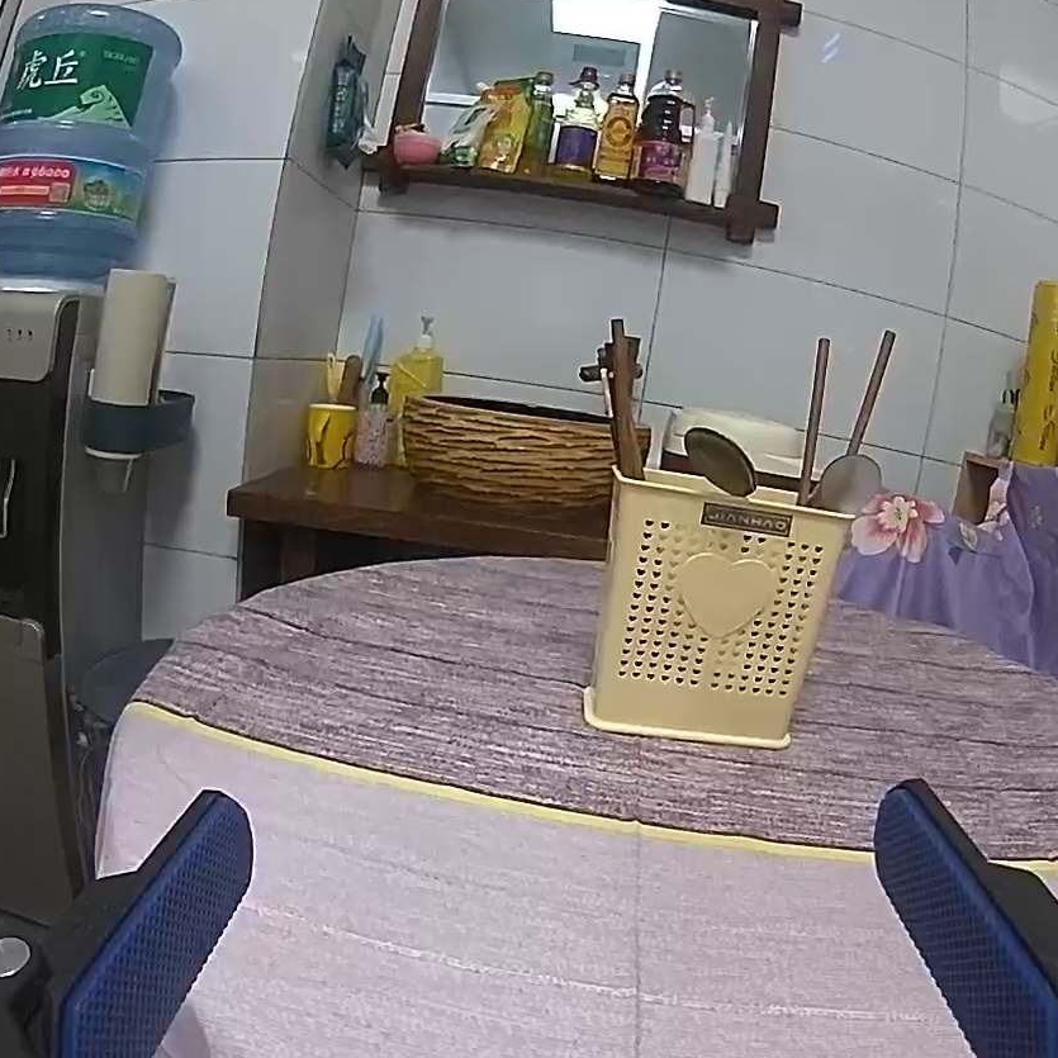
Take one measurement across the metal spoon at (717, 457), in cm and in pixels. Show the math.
True size ≈ 4.9 cm
Opposite edges: (685, 432), (754, 487)
Size in the image = √((754 - 685)² + (487 - 432)²) = 88 px
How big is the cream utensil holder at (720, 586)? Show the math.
True size ≈ 13.2 cm
Opposite edges: (603, 596), (820, 625)
Size in the image = √((820 - 603)² + (625 - 596)²) = 219 px
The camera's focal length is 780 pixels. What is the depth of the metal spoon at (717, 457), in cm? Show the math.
Depth = focal length · true size / size in the image = 780 · 4.9 / 88 = 43.4 cm
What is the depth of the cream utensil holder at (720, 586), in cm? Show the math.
Depth = focal length · true size / size in the image = 780 · 13.2 / 219 = 47.0 cm
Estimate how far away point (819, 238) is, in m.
1.346
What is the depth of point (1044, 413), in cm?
120.6
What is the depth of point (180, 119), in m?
0.914
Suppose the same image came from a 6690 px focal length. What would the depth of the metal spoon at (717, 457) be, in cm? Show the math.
Depth = focal length · true size / size in the image = 6690 · 4.9 / 88 = 372.5 cm
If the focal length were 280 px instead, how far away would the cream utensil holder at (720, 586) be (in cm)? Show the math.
Depth = focal length · true size / size in the image = 280 · 13.2 / 219 = 16.9 cm
